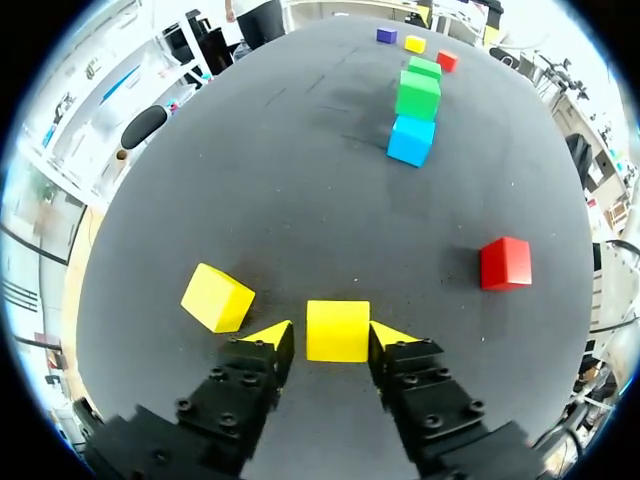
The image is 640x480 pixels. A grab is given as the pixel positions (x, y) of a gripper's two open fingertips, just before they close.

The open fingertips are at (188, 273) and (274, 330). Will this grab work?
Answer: Yes

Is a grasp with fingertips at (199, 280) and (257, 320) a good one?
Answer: Yes

